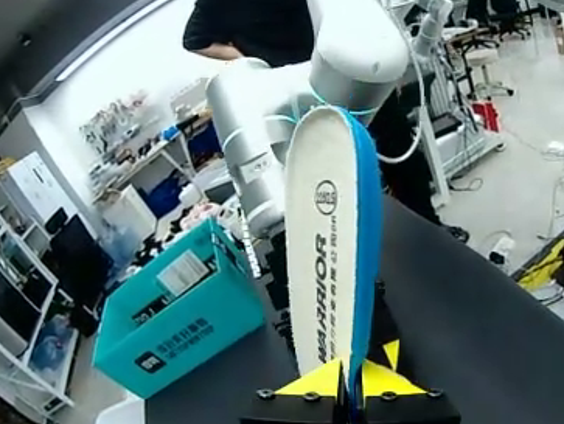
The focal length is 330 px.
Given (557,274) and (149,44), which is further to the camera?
(149,44)

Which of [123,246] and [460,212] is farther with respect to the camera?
[123,246]

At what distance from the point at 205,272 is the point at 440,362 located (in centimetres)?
54.7

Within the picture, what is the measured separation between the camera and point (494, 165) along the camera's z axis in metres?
1.685

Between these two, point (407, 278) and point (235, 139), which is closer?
point (235, 139)

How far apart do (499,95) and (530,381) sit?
2938mm

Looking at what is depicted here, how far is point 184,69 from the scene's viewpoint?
13.200ft

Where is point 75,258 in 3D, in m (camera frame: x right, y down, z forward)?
(-2.156, 0.399, 2.873)

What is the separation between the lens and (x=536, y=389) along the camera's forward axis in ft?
0.797

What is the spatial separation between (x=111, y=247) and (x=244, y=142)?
3.422 m

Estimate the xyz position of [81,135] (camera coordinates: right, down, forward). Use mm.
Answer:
(-2848, -1098, 3896)

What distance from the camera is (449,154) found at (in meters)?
1.645

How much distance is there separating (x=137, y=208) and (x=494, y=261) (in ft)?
10.992

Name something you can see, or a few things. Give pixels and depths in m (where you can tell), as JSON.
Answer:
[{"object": "insole", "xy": [331, 244]}, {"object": "shoebox", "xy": [181, 316], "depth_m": 0.521}]

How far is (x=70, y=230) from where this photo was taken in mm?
2796

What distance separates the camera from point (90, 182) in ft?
13.144

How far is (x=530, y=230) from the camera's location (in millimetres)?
1214

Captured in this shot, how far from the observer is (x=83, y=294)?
117.29 inches
